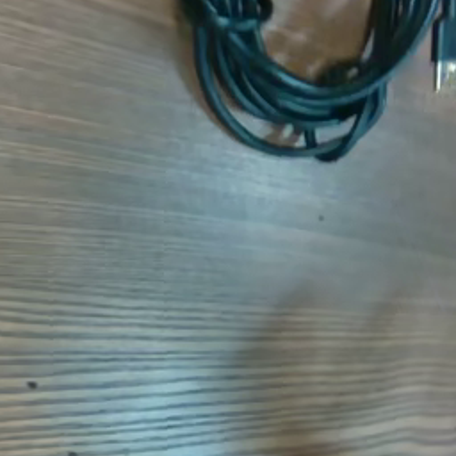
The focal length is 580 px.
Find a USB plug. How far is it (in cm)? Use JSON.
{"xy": [449, 29], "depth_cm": 25.3}
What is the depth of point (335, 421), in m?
0.42
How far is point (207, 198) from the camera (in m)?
0.28
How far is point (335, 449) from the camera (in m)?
0.43
